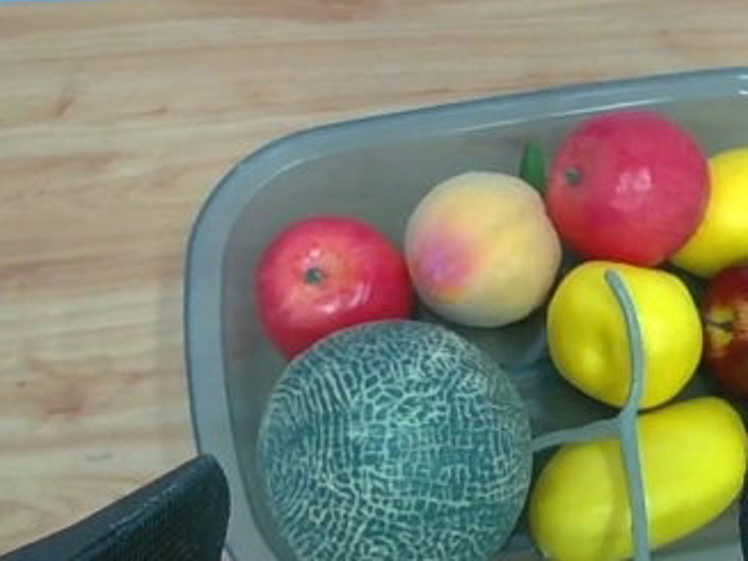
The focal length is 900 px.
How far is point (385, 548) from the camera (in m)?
0.35
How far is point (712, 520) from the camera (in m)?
0.42
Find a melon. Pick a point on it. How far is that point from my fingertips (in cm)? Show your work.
Where the fingertips would meet: at (481, 489), depth: about 14.9 cm
Melon: at (394, 429), depth: about 34.0 cm
Forward = object depth - fingertip depth = 34.0 - 14.9 = 19.1 cm
Right of the fingertips: about -3.5 cm
Down from the fingertips: about 0.4 cm
Total distance = sqrt(forward^2 + right^2 + down^2) = sqrt(19.1^2 + (-3.5)^2 + 0.4^2) = 19.4 cm
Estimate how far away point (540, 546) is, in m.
0.41
